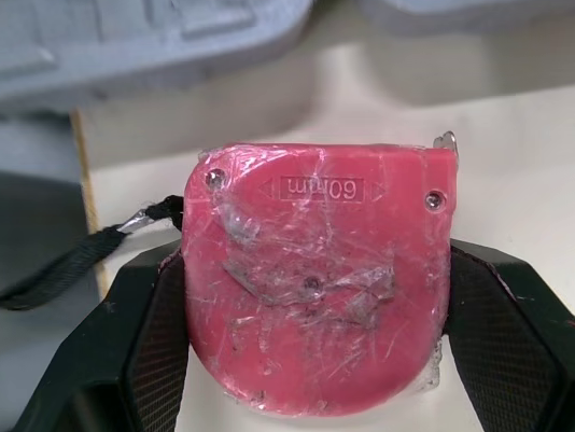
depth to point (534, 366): 6.4 cm
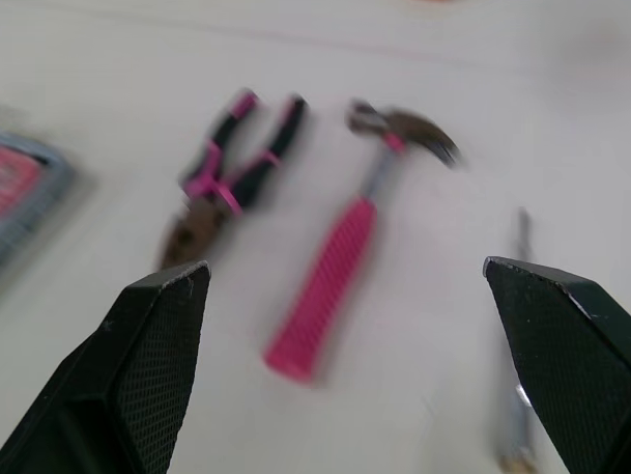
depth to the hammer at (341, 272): 19.2 cm
